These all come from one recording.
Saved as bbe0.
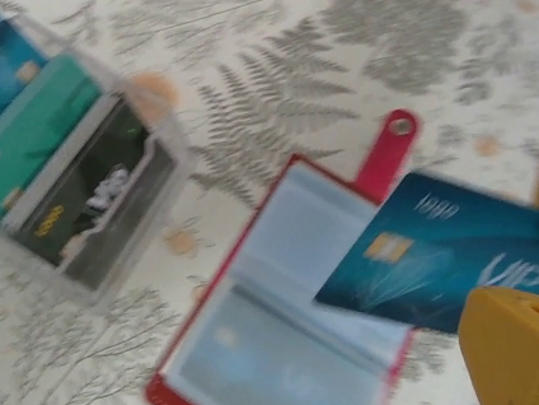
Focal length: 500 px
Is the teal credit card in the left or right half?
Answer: right
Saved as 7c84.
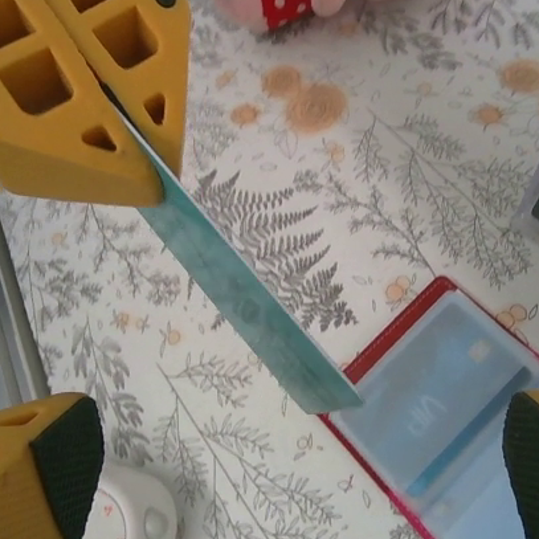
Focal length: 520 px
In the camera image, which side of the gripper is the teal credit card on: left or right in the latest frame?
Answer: left
